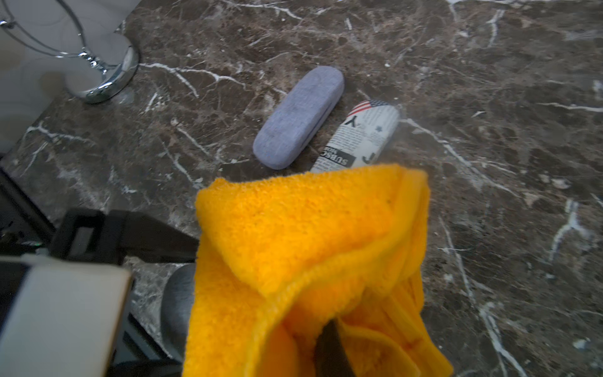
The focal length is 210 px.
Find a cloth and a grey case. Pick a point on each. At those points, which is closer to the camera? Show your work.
Cloth: pixel (312, 245), depth: about 7.2 cm
Grey case: pixel (287, 131), depth: about 26.9 cm
Comparison: 7.2 < 26.9
Closer to the camera: cloth
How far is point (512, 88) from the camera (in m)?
0.274
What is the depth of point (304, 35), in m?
0.362
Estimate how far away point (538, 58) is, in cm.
28.0
